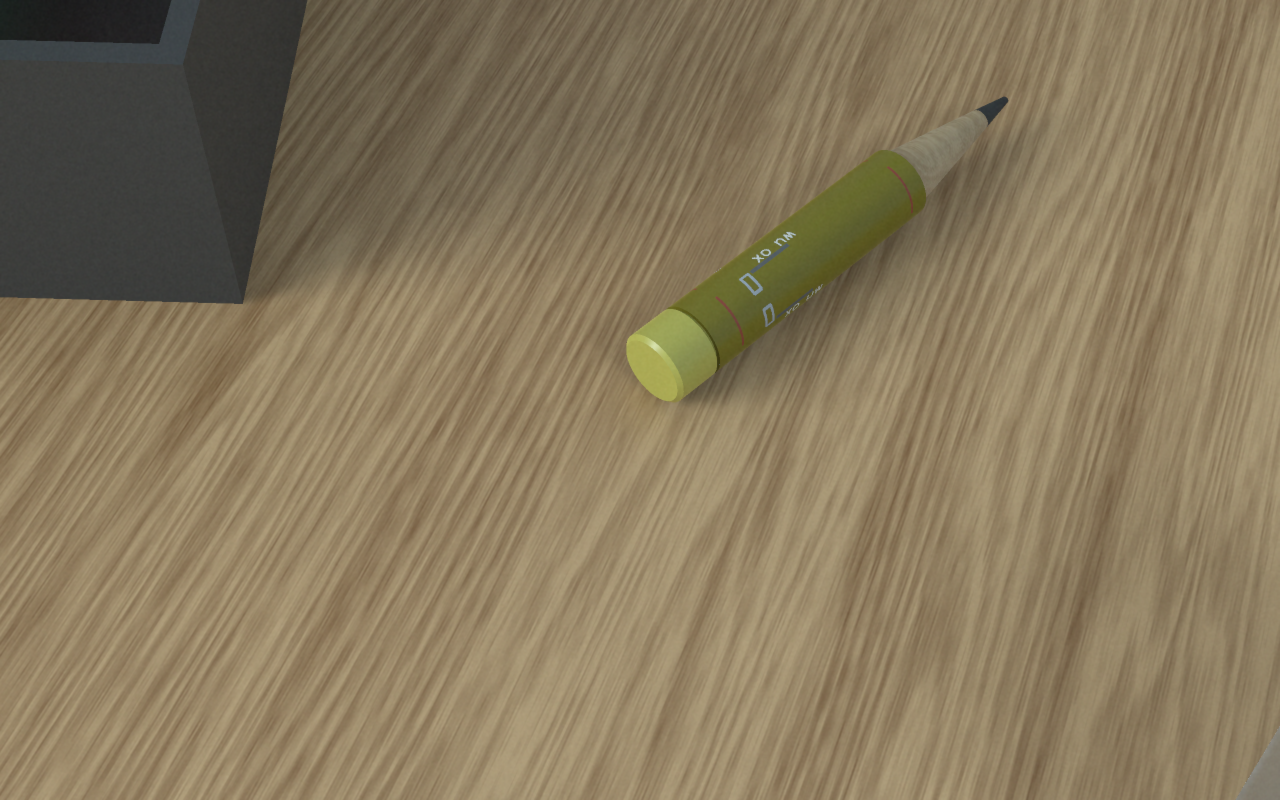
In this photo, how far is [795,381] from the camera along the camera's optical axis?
0.42 meters

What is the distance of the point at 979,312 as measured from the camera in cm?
43.5

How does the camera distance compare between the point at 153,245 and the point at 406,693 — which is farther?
the point at 153,245

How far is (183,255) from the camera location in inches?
16.60

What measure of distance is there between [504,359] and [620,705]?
3.68 inches

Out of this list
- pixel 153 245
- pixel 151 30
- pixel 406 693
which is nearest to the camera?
pixel 406 693

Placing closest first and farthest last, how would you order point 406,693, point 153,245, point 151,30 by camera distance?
point 406,693
point 153,245
point 151,30

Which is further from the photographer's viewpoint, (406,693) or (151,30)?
(151,30)

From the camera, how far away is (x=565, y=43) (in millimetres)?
491

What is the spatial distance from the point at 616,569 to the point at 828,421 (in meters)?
0.06

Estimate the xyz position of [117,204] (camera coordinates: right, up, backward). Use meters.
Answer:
(-0.116, 0.043, -0.409)

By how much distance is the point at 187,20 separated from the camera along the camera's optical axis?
15.10 inches

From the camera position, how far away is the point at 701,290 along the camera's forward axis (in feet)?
1.36

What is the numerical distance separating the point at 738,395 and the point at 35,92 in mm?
165

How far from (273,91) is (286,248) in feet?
0.14

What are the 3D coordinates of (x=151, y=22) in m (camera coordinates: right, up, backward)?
(-0.130, 0.101, -0.491)

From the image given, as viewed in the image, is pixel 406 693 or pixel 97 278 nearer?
pixel 406 693

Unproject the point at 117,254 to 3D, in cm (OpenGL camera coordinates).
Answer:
(-12.0, 3.3, -42.2)

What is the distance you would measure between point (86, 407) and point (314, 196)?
80 millimetres

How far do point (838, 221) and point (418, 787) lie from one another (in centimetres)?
16.3

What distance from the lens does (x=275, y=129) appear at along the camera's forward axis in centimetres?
46.5

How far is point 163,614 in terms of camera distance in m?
0.38

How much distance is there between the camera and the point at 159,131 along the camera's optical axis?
15.38 inches
